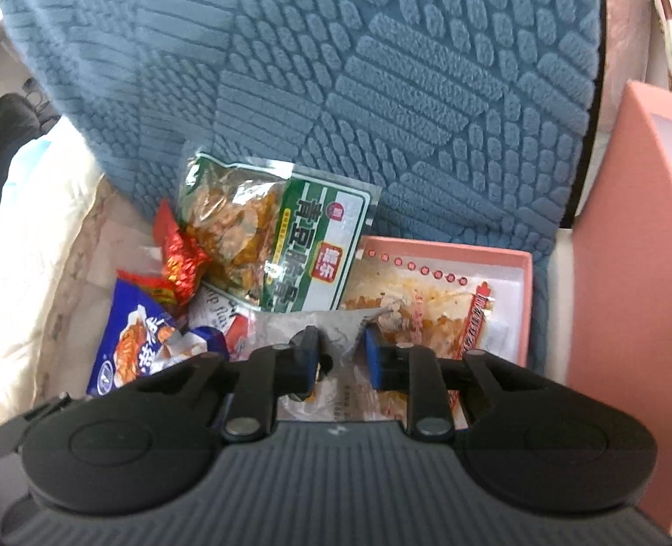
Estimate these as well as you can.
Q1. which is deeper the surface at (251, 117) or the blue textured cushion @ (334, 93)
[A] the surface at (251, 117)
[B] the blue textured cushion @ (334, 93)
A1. [A] the surface at (251, 117)

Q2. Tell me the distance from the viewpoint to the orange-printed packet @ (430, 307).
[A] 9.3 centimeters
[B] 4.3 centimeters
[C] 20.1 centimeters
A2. [C] 20.1 centimeters

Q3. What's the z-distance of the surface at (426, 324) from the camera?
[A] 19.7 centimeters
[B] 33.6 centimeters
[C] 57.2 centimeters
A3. [A] 19.7 centimeters

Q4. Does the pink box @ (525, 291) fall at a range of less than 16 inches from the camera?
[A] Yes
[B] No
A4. [A] Yes

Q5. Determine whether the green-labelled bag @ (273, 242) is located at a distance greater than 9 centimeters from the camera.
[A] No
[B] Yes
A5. [B] Yes

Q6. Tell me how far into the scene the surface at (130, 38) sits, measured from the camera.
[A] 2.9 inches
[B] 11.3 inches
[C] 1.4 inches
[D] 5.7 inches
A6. [D] 5.7 inches

